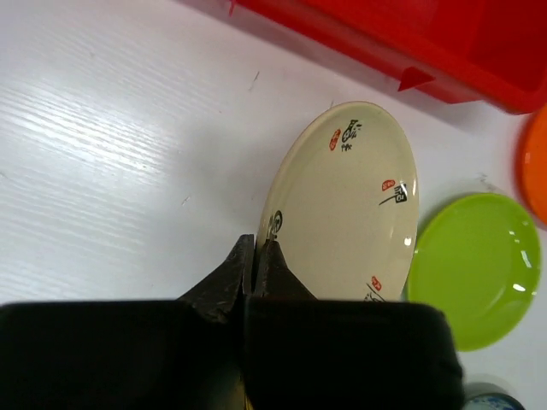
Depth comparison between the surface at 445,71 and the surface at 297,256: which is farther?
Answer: the surface at 445,71
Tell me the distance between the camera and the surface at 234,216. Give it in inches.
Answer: 10.2 inches
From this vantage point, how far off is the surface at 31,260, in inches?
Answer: 9.0 inches
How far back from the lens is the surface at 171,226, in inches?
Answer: 9.8 inches
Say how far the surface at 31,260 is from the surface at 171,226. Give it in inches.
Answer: 3.8 inches
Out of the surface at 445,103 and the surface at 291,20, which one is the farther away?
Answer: the surface at 445,103
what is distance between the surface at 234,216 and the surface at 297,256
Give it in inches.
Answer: 3.7 inches
